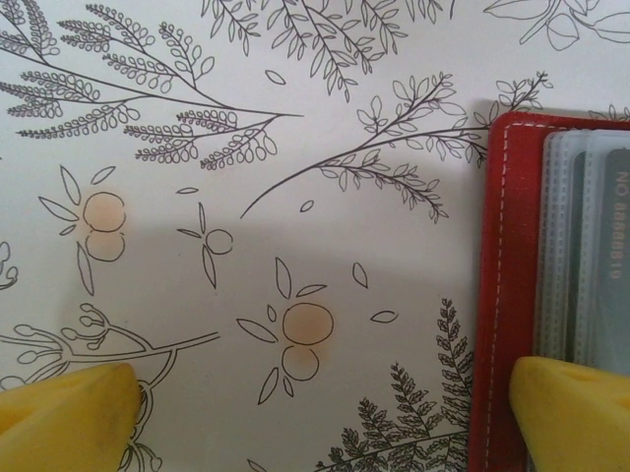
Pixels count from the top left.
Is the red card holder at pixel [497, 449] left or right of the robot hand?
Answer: Right
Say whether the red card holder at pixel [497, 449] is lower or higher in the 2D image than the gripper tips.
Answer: Lower
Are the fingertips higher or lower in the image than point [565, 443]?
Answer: Higher
